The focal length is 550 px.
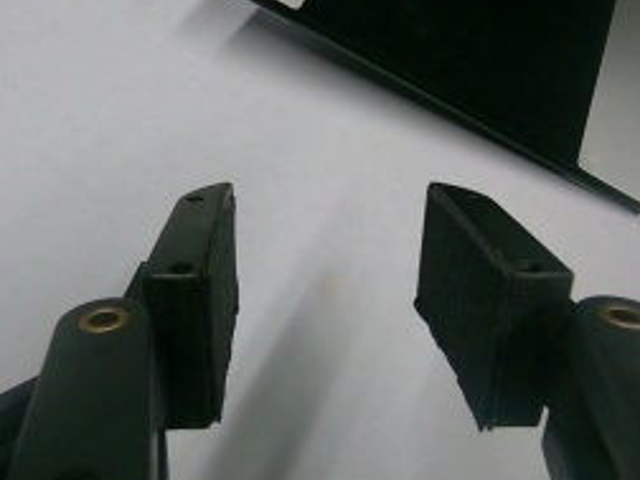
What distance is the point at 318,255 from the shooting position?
5.93 inches

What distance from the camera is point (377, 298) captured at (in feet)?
0.484

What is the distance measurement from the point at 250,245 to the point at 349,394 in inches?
1.85

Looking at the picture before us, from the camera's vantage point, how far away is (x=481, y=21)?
8.40 inches

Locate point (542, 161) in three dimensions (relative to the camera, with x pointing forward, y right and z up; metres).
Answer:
(0.188, 0.074, 0.026)

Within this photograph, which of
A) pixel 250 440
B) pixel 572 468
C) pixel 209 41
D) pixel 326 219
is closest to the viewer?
pixel 572 468

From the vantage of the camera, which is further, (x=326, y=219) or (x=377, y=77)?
(x=377, y=77)

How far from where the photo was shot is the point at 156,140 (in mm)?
159

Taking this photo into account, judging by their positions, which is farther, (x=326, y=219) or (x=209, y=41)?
(x=209, y=41)

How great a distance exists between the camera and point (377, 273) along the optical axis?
0.152 m

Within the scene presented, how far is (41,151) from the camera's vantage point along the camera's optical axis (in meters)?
0.149

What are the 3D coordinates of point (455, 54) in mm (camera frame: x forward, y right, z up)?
(202, 49, 67)

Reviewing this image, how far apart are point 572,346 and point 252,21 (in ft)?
0.537

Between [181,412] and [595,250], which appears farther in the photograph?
[595,250]

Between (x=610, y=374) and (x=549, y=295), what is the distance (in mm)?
16

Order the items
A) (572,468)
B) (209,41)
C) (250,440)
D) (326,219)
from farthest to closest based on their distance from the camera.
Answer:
1. (209,41)
2. (326,219)
3. (250,440)
4. (572,468)

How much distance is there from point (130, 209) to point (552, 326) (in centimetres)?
10.8

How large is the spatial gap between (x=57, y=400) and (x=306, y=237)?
0.324 ft

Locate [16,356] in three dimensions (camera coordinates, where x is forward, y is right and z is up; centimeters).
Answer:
(11.8, -6.8, -2.6)

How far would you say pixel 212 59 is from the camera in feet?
0.599

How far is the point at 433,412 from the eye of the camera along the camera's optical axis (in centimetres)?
13.4

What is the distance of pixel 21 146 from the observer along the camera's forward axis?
148 mm

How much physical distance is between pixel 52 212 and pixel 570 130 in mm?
171
